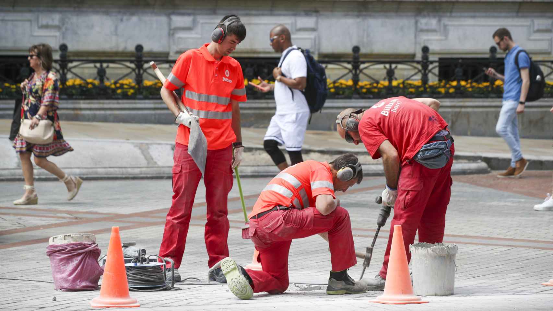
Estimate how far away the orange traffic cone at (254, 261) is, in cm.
1272.7
